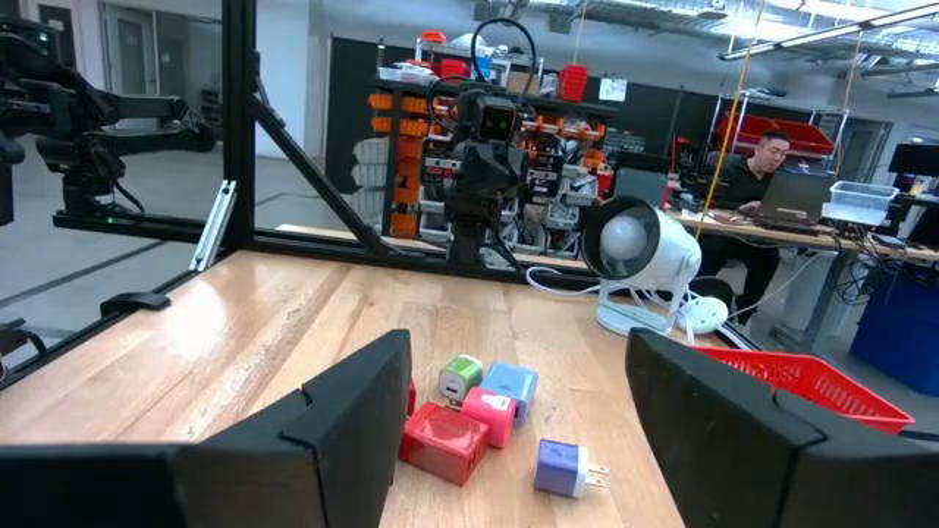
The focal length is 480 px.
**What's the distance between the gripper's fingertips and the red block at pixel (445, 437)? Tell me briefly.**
Around 25 centimeters to the red block at pixel (445, 437).

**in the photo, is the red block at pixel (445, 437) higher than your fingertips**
No.

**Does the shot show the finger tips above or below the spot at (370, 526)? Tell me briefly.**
In the shot, the finger tips are above the spot at (370, 526).

